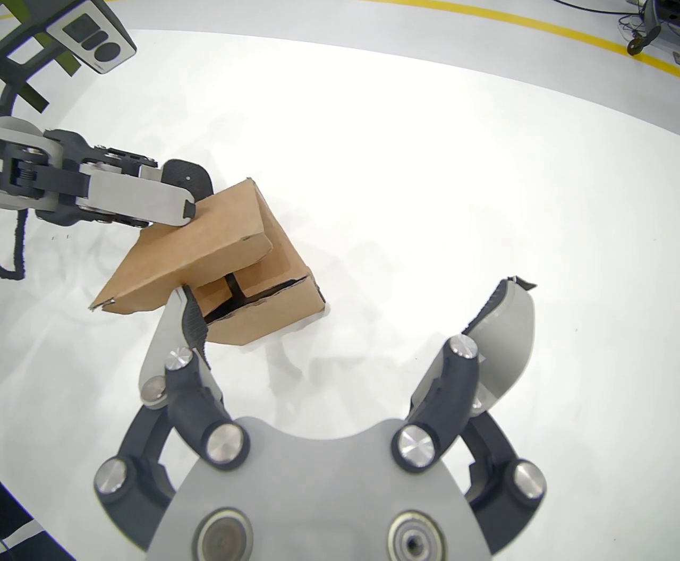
How far away from the viewer does the point at (68, 412) sit? roughly 21.9 cm
how far the point at (68, 412) from the point at (457, 342) roughly 33.6 cm
Which is farther from the spot the photo was taken from, the point at (411, 48) or the point at (266, 162)? the point at (411, 48)
Tell me the distance from the viewpoint to the point at (313, 28). roughly 131.1 cm
Which of the point at (473, 257) and the point at (457, 342) is at the greater distance from the camera? the point at (473, 257)
I'm wondering how far the point at (411, 48) is from the point at (266, 162). roughly 138.8 cm
Estimate depth: the point at (56, 114). roughly 35.0 cm
Roughly how far is the point at (473, 257) from the point at (313, 28) in the actual scene? roughly 171.2 cm
